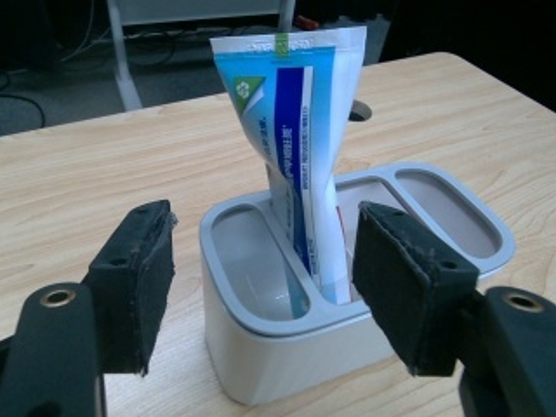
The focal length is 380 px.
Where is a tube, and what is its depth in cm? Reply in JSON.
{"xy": [291, 73], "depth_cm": 13.4}
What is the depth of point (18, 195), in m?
0.339
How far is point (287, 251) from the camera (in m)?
0.174
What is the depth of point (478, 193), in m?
0.369
